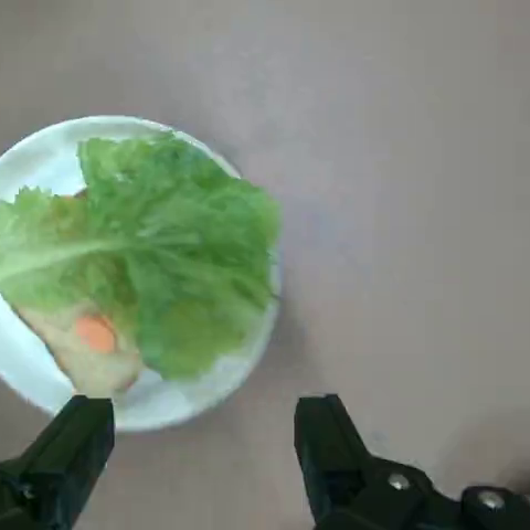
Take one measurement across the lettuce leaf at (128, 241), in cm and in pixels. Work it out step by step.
Actual size ≈ 14.3 cm
Edges: (14, 200), (271, 293)
Size in the image = √((271 - 14)² + (293 - 200)²) = 273 px
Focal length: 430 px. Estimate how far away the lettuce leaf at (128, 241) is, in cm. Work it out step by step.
Depth = focal length × actual size / size in the image = 430 × 14.3 / 273 = 22.5 cm
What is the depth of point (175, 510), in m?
0.30
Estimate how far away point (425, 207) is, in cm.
25.8
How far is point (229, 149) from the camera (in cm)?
24.9
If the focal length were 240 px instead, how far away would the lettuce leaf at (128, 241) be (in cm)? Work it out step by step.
Depth = focal length × actual size / size in the image = 240 × 14.3 / 273 = 12.6 cm
